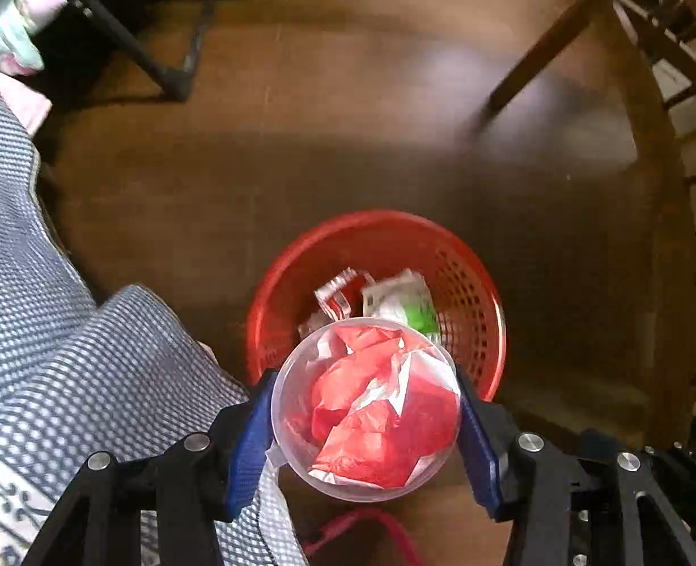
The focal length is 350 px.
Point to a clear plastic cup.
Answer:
(363, 481)

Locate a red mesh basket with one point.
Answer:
[469, 286]

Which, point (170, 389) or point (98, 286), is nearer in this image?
point (170, 389)

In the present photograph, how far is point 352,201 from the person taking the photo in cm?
45.3

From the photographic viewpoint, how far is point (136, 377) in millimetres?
182

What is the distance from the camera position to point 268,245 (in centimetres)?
43.7

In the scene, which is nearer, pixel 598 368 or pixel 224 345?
pixel 224 345

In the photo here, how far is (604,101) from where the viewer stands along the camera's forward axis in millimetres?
535

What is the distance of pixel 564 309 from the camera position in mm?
475

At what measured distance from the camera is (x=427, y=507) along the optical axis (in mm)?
425

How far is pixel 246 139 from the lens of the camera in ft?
1.461

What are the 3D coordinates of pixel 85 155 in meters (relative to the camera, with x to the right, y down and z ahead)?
(-0.425, -0.205, 0.416)

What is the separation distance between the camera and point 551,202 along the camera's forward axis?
489mm

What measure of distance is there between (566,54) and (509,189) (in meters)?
0.439

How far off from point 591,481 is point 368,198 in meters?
0.430

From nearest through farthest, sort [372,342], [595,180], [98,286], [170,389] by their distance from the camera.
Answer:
[372,342] < [170,389] < [98,286] < [595,180]

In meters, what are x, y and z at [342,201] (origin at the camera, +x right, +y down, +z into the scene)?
(-0.008, -0.108, 0.451)

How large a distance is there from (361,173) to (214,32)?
37.9 cm

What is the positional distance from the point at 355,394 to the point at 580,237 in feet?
1.843
